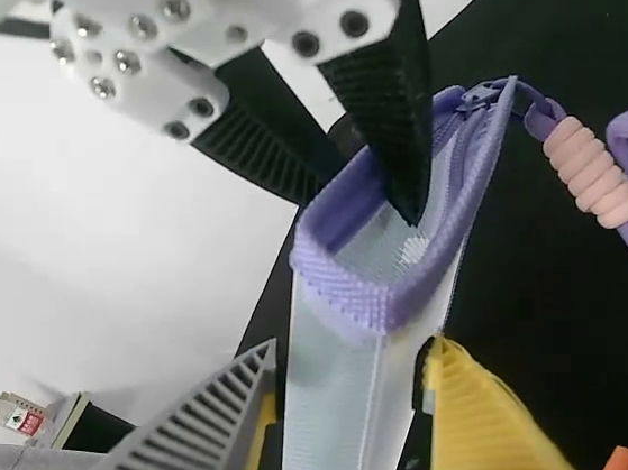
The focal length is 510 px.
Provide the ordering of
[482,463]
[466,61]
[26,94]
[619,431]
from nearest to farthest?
[482,463], [619,431], [466,61], [26,94]

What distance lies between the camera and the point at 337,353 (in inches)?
4.74

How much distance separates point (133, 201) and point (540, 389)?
3.048ft

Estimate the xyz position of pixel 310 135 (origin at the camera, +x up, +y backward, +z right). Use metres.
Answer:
(0.028, -0.142, -0.001)

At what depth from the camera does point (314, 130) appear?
0.472 ft

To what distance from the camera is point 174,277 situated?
1130 millimetres

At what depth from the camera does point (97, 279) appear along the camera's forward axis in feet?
3.736

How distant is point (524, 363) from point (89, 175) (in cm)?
94.2

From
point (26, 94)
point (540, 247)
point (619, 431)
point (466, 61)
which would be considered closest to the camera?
point (619, 431)

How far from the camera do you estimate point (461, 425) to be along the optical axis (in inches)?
3.93

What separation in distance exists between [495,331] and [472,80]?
0.300 m

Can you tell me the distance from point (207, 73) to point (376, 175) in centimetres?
5.0

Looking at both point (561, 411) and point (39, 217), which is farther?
point (39, 217)

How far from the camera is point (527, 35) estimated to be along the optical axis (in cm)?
46.9

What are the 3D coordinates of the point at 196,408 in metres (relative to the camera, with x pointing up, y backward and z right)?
(-0.035, -0.102, -0.023)

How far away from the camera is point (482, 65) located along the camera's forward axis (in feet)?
1.652

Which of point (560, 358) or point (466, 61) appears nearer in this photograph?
point (560, 358)

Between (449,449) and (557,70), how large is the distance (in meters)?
0.380

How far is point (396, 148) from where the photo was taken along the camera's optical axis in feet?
0.413

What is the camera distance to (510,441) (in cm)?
9.2

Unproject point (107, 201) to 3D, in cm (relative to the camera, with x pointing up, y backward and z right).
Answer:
(6.9, -103.5, -42.1)

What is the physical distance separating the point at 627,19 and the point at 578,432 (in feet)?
0.962

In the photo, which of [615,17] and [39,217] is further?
[39,217]
